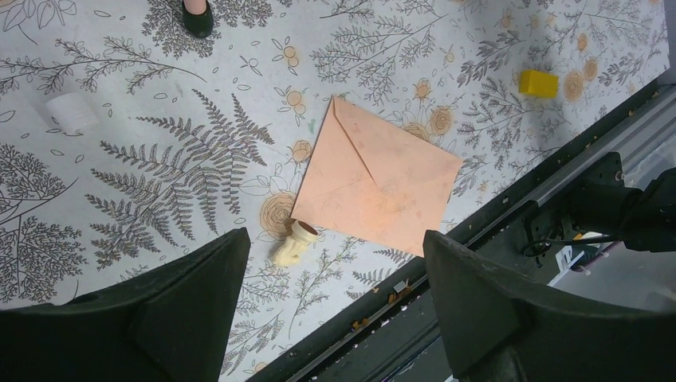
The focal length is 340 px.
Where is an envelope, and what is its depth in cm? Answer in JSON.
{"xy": [376, 187], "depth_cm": 32.6}
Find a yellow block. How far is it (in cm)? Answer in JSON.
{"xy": [538, 83], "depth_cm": 39.0}
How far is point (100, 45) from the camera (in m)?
0.225
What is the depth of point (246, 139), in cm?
27.3
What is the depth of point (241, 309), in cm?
28.8
